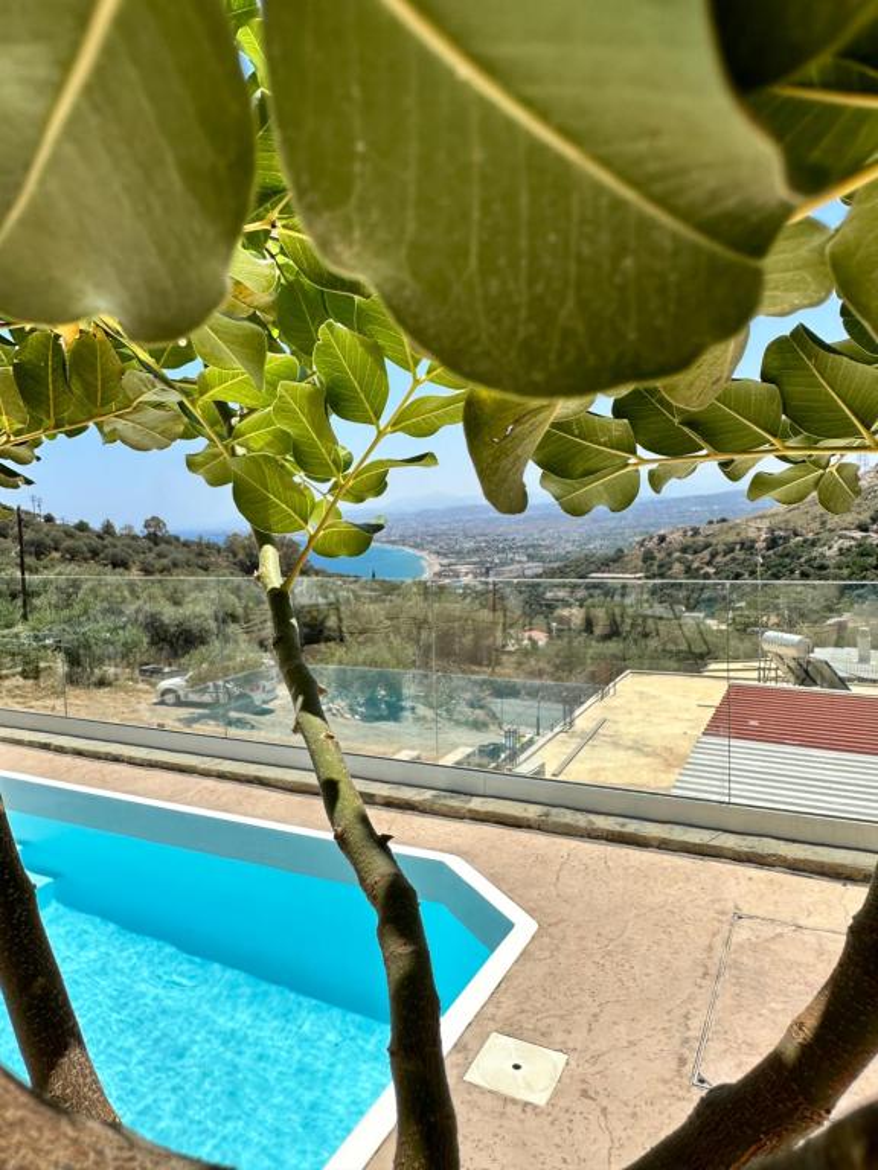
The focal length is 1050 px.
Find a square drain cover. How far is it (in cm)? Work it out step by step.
Pixel: (517, 1068)
Edge pixels: (473, 1061), (560, 1076)
Size in pixels = √((560 − 473)² + (1076 − 1061)²) = 88 px
Physical size ≈ 26.5 cm
Distance from the camera = focal length × physical size / size in pixels = 1050 × 26.5 / 88 = 316.2 cm
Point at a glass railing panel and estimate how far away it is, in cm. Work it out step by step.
Pixel: (578, 678)
Edge pixels: (438, 678), (724, 675)
Size in pixels = √((724 − 438)² + (678 − 675)²) = 286 px
Physical size ≈ 133.9 cm
Distance from the camera = focal length × physical size / size in pixels = 1050 × 133.9 / 286 = 491.6 cm
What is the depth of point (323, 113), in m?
1.218
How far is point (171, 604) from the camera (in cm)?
601.6
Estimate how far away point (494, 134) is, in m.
1.217
